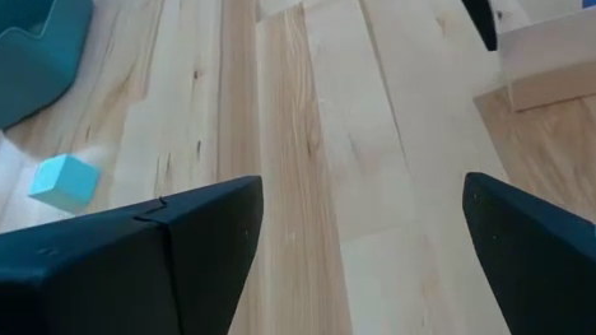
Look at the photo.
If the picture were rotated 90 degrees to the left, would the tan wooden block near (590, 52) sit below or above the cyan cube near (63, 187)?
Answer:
Above
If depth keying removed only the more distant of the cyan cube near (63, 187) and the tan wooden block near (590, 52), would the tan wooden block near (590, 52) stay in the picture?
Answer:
Yes
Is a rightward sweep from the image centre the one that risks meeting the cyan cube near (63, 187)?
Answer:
No
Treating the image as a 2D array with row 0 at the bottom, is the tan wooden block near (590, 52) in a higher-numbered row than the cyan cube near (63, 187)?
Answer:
Yes
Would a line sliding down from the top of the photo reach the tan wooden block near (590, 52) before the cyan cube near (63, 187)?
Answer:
Yes
